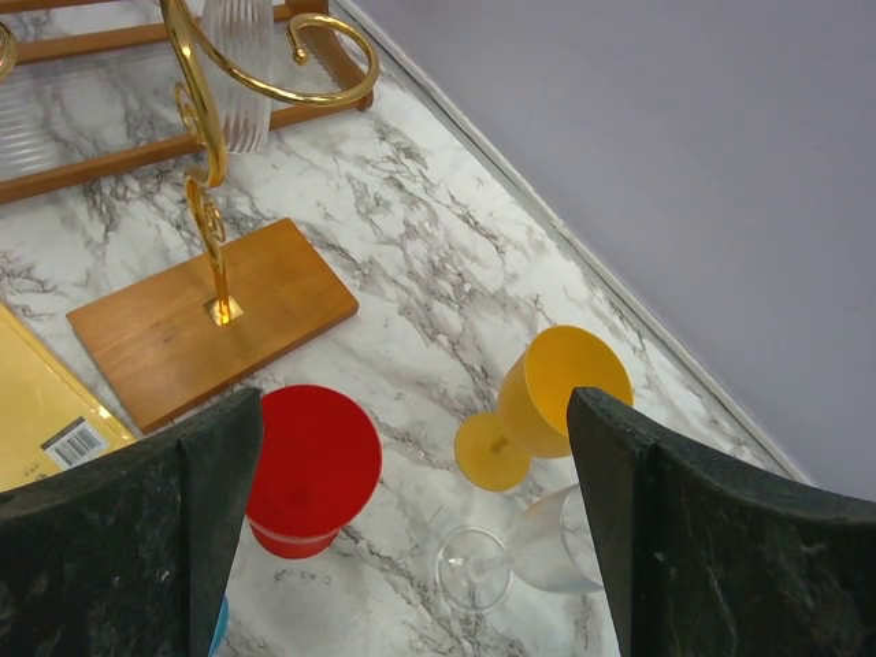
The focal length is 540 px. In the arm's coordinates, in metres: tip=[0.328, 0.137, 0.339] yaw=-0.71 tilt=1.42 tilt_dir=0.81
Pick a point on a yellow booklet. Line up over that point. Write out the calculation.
Yellow booklet: pixel (56, 427)
Going straight down, the gripper lands at: (338, 517)
Gap right in the picture ≈ -0.196 m
Gap up in the picture ≈ 0.085 m
Picture right, in the arm's axes = (cos(yaw), sin(yaw)) = (cos(-0.71), sin(-0.71)) = (0.758, -0.652)
Picture up, in the arm's axes = (-sin(yaw), cos(yaw)) = (0.652, 0.758)
Move = gap right * picture right + gap up * picture up = -0.196 * (0.758, -0.652) + 0.085 * (0.652, 0.758) = (-0.093, 0.192) m
Goal = tip + move = (0.328, 0.137) + (-0.093, 0.192) = (0.235, 0.329) m
Distance to move = sqrt((-0.093)^2 + 0.192^2) = 0.213 m
Lined up to begin with (within 0.02 m)? 0.213 >= 0.02, so no
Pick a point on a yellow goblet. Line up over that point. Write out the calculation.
Yellow goblet: pixel (567, 359)
Going straight down, the gripper lands at: (338, 517)
Gap right in the picture ≈ 0.159 m
Gap up in the picture ≈ 0.121 m
Picture right, in the arm's axes = (cos(yaw), sin(yaw)) = (cos(-0.71), sin(-0.71)) = (0.758, -0.652)
Picture up, in the arm's axes = (-sin(yaw), cos(yaw)) = (0.652, 0.758)
Move = gap right * picture right + gap up * picture up = 0.159 * (0.758, -0.652) + 0.121 * (0.652, 0.758) = (0.199, -0.012) m
Goal = tip + move = (0.328, 0.137) + (0.199, -0.012) = (0.527, 0.125) m
Distance to move = sqrt(0.199^2 + (-0.012)^2) = 0.199 m
Lined up to begin with (within 0.02 m)? 0.199 >= 0.02, so no
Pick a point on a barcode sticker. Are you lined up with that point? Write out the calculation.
Barcode sticker: pixel (77, 444)
Going straight down, the gripper lands at: (338, 517)
Gap right in the picture ≈ -0.180 m
Gap up in the picture ≈ 0.074 m
Picture right, in the arm's axes = (cos(yaw), sin(yaw)) = (cos(-0.71), sin(-0.71)) = (0.758, -0.652)
Picture up, in the arm's axes = (-sin(yaw), cos(yaw)) = (0.652, 0.758)
Move = gap right * picture right + gap up * picture up = -0.180 * (0.758, -0.652) + 0.074 * (0.652, 0.758) = (-0.088, 0.173) m
Goal = tip + move = (0.328, 0.137) + (-0.088, 0.173) = (0.240, 0.310) m
Distance to move = sqrt((-0.088)^2 + 0.173^2) = 0.194 m
Lined up (within 0.02 m)? 0.194 >= 0.02, so no
